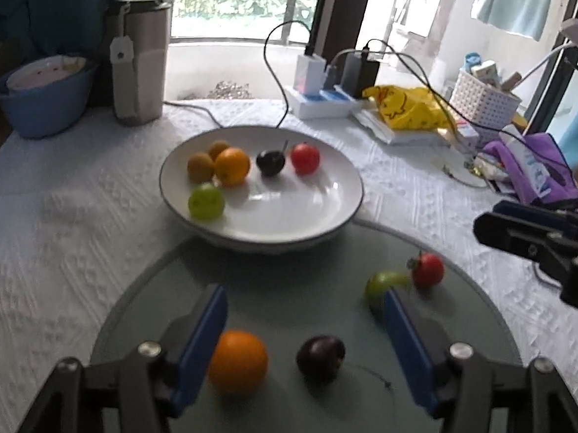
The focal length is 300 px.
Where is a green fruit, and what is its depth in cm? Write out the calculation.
Pixel: (207, 201)
Opposite edges: (206, 183), (206, 220)
Size in pixels = 220 - 183 = 37 px
Actual size ~ 2.8 cm
Distance = focal length * actual size / size in pixels = 300 * 2.8 / 37 = 22.7 cm
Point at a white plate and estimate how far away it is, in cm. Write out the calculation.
Pixel: (280, 214)
Opposite edges: (160, 189), (363, 189)
Size in pixels = 363 - 160 = 203 px
Actual size ~ 16.9 cm
Distance = focal length * actual size / size in pixels = 300 * 16.9 / 203 = 25.0 cm
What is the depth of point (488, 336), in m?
0.198
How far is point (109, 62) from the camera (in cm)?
29.3
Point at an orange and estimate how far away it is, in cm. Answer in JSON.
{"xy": [240, 360], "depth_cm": 13.6}
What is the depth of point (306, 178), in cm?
29.7
